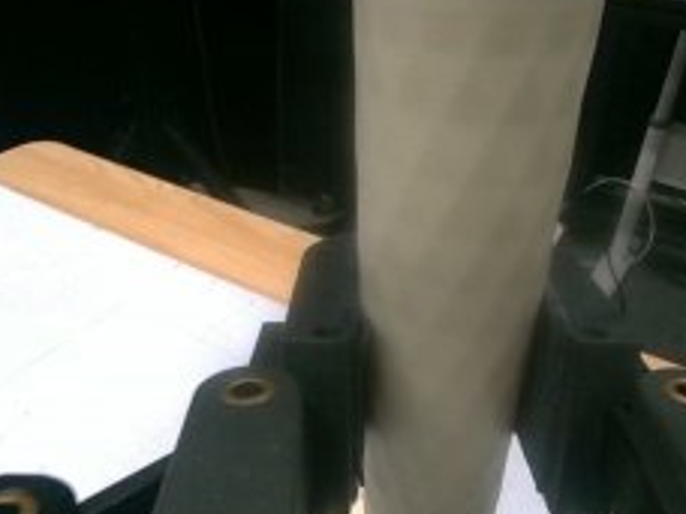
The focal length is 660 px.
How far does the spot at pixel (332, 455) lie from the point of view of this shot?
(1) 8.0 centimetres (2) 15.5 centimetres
(1) 8.0 centimetres
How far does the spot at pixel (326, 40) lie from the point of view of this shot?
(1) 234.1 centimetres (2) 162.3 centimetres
(2) 162.3 centimetres
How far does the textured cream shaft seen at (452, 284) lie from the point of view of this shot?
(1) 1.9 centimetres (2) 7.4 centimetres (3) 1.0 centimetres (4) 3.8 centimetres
(2) 7.4 centimetres
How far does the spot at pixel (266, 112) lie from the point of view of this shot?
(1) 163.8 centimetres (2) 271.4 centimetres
(1) 163.8 centimetres
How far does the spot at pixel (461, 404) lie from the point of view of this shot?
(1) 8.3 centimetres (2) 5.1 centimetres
(1) 8.3 centimetres
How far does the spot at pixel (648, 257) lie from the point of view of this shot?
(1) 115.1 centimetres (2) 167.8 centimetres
(2) 167.8 centimetres
